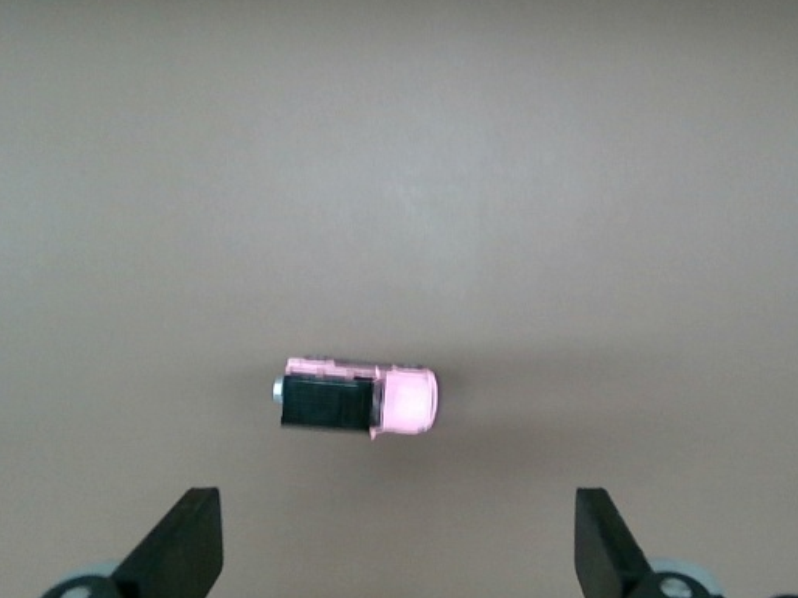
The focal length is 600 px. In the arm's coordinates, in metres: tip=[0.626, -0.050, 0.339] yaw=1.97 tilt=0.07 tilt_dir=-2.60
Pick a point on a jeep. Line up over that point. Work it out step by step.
Jeep: at (359, 399)
Where the gripper would land: (431, 337)
Gap right in the image ≈ -0.060 m
Gap up in the image ≈ -0.047 m
Image right, in the arm's axes = (cos(yaw), sin(yaw)) = (cos(1.97), sin(1.97)) = (-0.389, 0.921)
Image up, in the arm's axes = (-sin(yaw), cos(yaw)) = (-0.921, -0.389)
Move = gap right · image right + gap up · image up = -0.060 · (-0.389, 0.921) + (-0.047) · (-0.921, -0.389) = (0.067, -0.037) m
New position = tip + move = (0.626, -0.050) + (0.067, -0.037) = (0.693, -0.087) m
Length of the move = √(0.067² + (-0.037)²) = 0.077 m
Lined up already (within 0.02 m)? 0.077 ≥ 0.02, so no
